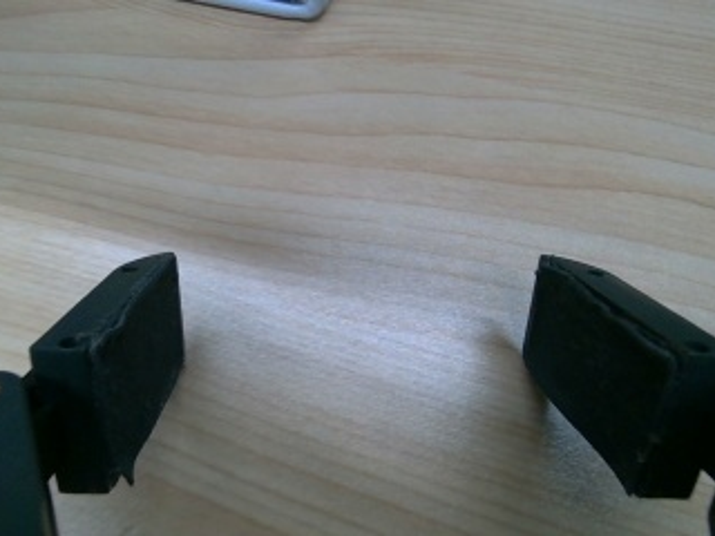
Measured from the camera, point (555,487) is 9.8 cm away.
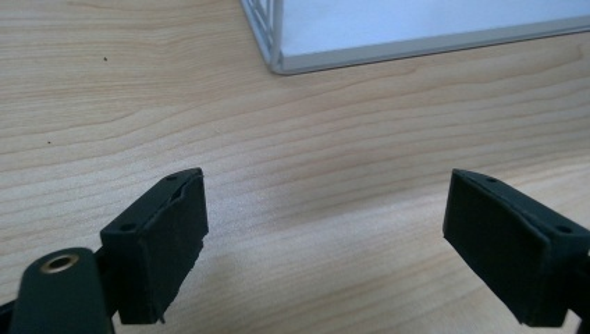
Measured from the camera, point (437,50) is 18.8 cm away.
